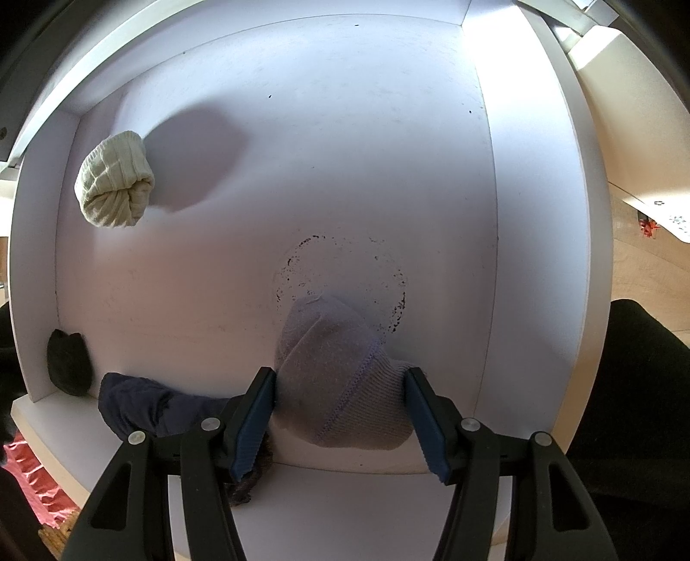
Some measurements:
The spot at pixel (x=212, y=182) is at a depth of 5.9 in.
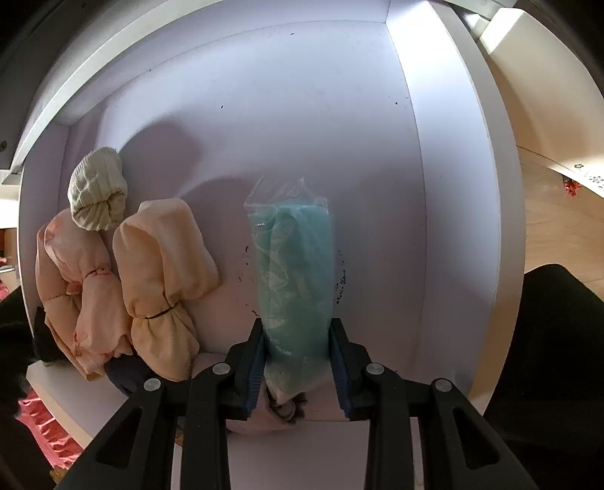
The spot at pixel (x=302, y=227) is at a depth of 3.6 in.
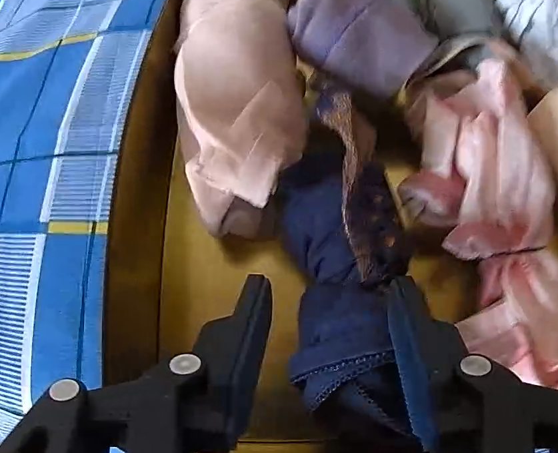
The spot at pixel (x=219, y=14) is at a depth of 7.4 in.
